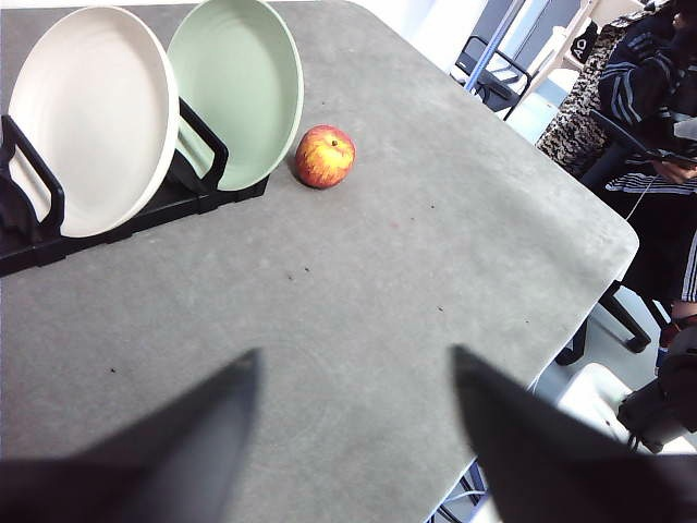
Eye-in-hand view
A crop window starts centred on the image; to move it farther from the plate at (95, 97), should it slide left or right?
Right.
Which half of the picture would contain the plate at (95, 97), right or left, after a flip that keeps the left and right edges where they are?
Left.
